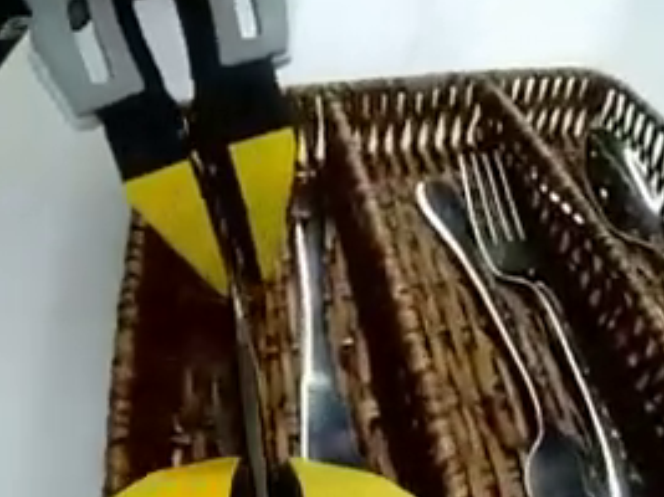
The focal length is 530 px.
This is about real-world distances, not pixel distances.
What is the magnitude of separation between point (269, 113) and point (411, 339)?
0.253 ft

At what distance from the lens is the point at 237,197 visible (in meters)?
0.157

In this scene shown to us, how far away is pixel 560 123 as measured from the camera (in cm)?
27.3

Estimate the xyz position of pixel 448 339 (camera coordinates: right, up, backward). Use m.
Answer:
(0.045, -0.034, -0.196)

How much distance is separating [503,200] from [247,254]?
0.134 m

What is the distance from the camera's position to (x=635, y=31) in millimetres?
449

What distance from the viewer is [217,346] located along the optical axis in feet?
0.641

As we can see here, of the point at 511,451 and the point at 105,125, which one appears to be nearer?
the point at 105,125

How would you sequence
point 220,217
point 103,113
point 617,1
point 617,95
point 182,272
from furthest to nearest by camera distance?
point 617,1 > point 617,95 > point 182,272 > point 220,217 > point 103,113

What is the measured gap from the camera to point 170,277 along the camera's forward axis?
0.205 m

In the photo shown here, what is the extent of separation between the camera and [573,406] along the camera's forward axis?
172 mm

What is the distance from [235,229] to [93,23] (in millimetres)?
78

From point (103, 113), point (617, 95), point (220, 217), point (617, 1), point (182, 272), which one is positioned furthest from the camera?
point (617, 1)

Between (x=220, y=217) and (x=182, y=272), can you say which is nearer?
(x=220, y=217)

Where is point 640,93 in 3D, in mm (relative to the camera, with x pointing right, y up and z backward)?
(248, 118, -354)

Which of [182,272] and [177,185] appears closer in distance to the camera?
[177,185]

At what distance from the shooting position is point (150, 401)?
0.153 m

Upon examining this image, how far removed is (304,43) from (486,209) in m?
0.243

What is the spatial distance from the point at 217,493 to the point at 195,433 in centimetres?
8.7

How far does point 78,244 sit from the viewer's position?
0.246 meters

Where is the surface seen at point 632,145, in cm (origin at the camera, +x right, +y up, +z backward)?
(16.4, 5.3, -24.8)

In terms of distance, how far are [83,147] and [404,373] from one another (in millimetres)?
261

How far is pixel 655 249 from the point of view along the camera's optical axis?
8.60 inches
